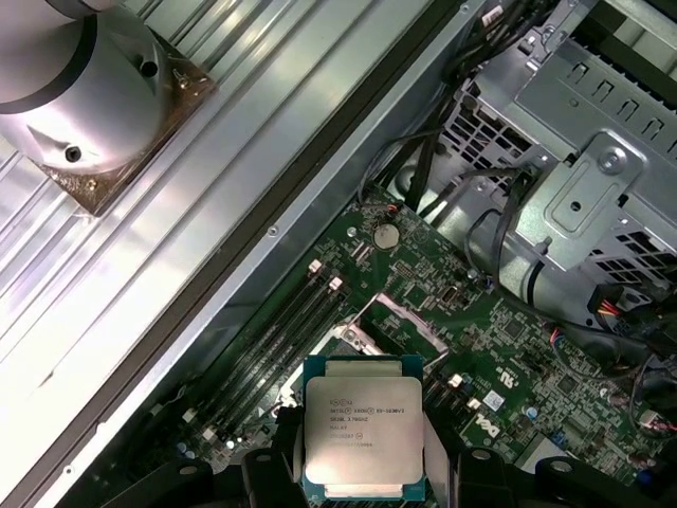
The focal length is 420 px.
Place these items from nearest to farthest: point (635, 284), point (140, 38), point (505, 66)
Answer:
point (505, 66) < point (635, 284) < point (140, 38)

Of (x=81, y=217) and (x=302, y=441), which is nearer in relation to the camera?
(x=302, y=441)

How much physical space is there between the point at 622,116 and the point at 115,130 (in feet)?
1.165

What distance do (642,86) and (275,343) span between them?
0.998 feet

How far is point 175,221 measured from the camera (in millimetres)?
355

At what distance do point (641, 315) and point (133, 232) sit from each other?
37.3 cm

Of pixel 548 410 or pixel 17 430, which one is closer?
pixel 548 410

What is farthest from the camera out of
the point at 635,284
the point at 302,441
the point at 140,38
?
the point at 140,38

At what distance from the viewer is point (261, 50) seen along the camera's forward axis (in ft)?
1.201

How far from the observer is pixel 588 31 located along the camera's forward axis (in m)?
0.260

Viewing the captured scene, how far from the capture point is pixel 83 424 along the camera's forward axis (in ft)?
0.593

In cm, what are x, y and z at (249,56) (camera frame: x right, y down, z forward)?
(-7.9, -17.9, 36.6)

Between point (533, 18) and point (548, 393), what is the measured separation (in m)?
0.260

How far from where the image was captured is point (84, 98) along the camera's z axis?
29.0 cm

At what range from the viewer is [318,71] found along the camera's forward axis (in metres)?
0.361

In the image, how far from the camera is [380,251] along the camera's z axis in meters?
0.334

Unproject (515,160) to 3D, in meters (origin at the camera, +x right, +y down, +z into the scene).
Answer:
(0.124, -0.069, 0.291)

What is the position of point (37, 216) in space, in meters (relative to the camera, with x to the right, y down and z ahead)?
(-0.260, -0.037, 0.358)

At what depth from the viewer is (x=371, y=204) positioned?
335 millimetres

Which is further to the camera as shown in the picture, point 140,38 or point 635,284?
point 140,38

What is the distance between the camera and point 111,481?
27.0cm

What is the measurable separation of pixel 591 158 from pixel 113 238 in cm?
36.5

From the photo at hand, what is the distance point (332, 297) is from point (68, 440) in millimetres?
194
